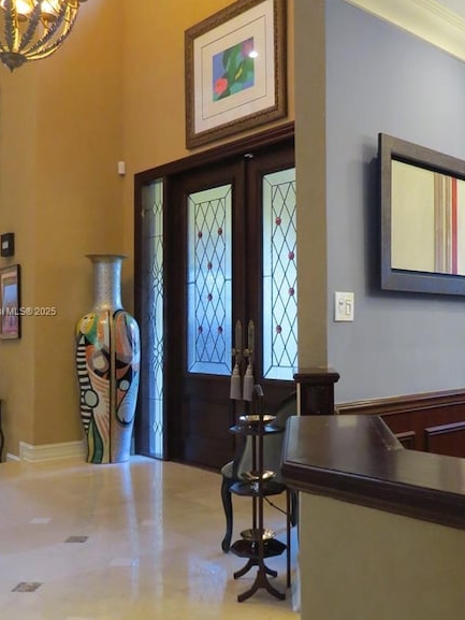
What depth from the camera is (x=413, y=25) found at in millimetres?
2795

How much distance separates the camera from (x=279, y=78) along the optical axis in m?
4.06

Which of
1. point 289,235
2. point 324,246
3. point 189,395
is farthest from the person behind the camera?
point 189,395

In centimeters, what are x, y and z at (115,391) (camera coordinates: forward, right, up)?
(504, -96, -67)

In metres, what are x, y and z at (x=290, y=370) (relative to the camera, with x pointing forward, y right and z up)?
(4.11, 0.40, -0.41)

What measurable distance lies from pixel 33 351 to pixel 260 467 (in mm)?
3177

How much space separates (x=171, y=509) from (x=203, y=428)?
1.18 metres

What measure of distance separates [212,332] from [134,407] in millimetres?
1028

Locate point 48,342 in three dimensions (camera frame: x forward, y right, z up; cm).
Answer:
(521, -155, -27)

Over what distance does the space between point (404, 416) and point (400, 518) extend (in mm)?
1881

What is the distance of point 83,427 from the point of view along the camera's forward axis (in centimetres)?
520

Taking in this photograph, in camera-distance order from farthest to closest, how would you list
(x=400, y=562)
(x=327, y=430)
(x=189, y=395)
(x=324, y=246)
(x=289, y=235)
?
1. (x=189, y=395)
2. (x=289, y=235)
3. (x=324, y=246)
4. (x=327, y=430)
5. (x=400, y=562)

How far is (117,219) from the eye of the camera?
5612 millimetres

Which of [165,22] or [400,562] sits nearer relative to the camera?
[400,562]

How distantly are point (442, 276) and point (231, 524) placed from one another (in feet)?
5.12

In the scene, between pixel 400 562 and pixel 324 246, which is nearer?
pixel 400 562

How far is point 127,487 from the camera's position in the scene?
426 centimetres

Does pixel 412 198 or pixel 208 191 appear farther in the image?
pixel 208 191

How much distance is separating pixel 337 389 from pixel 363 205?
78cm

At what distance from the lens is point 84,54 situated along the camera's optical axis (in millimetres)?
5437

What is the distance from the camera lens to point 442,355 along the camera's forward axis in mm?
2849

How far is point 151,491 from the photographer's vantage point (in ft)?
13.5

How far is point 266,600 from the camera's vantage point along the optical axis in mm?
2418
